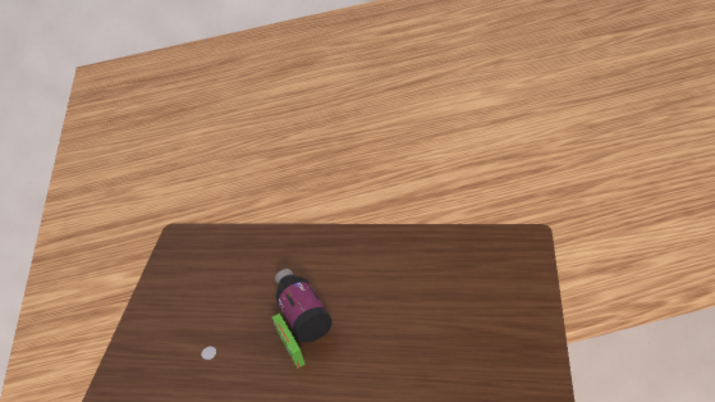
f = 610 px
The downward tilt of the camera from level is 43°.
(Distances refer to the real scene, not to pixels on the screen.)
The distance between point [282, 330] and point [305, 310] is 2 inches.
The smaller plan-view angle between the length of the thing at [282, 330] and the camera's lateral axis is 62°.
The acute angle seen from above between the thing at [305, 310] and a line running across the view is 62°.
